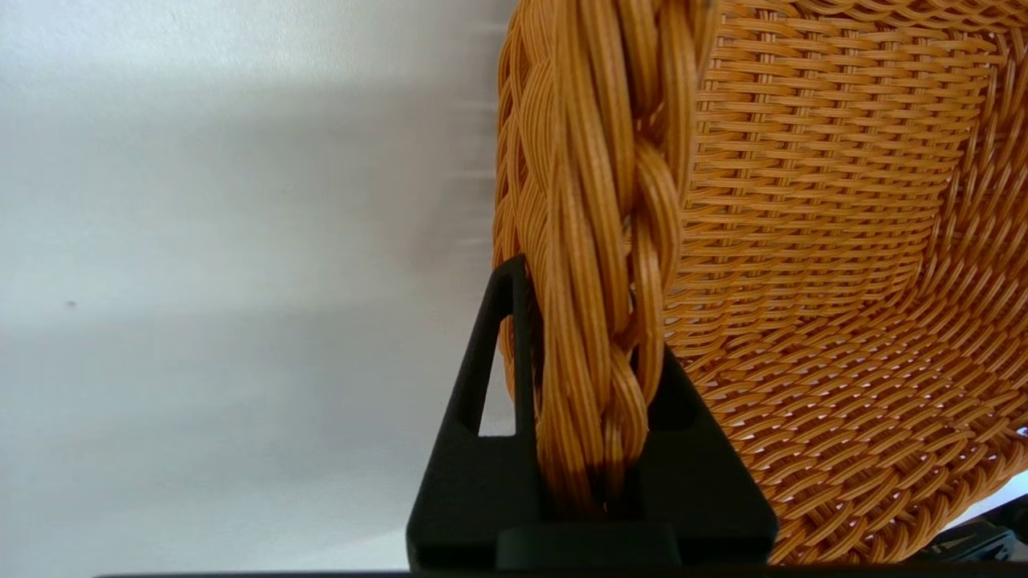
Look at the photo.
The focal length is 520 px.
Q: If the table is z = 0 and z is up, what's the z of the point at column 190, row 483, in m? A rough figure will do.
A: Measured up from the table, the point at column 190, row 483 is at 0.00 metres.
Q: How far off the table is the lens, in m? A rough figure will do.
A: The camera is 0.16 metres above the table.
